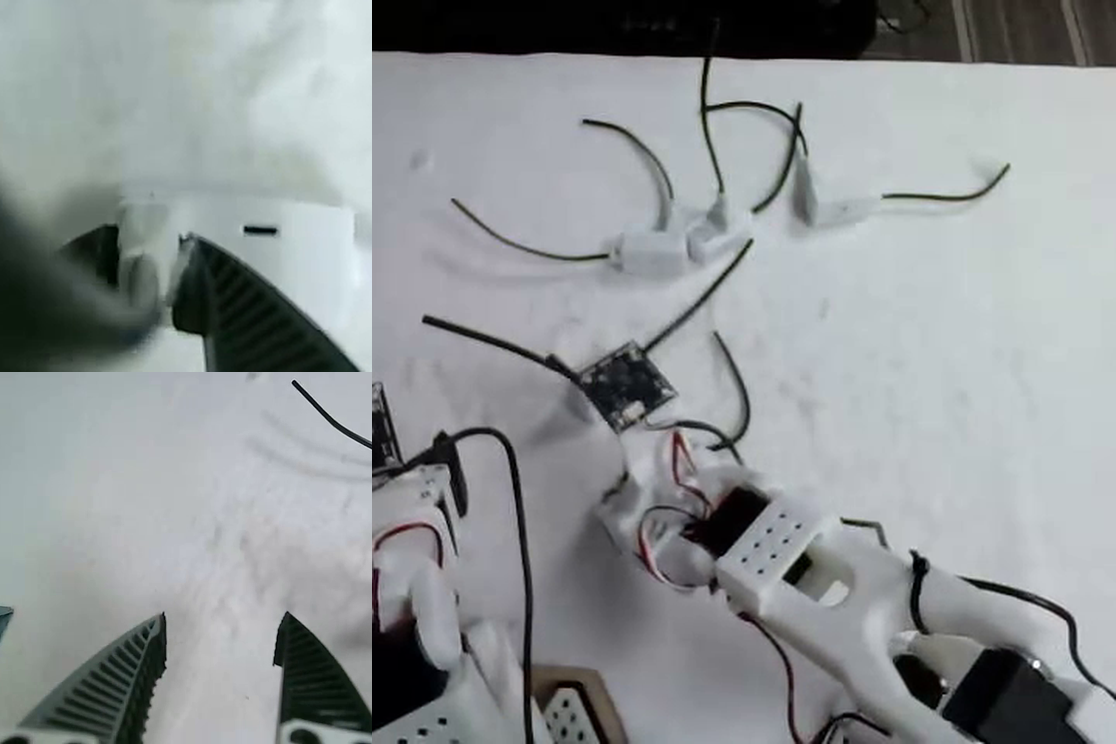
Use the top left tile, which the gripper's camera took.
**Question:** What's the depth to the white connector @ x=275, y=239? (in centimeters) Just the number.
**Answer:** 13.7

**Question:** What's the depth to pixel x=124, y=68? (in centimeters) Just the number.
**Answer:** 14.7

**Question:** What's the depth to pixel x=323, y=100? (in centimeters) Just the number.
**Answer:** 14.2

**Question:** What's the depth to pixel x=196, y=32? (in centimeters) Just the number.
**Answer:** 14.5

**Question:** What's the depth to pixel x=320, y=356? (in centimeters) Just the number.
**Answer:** 10.0

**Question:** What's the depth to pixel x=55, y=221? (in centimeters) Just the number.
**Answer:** 14.8

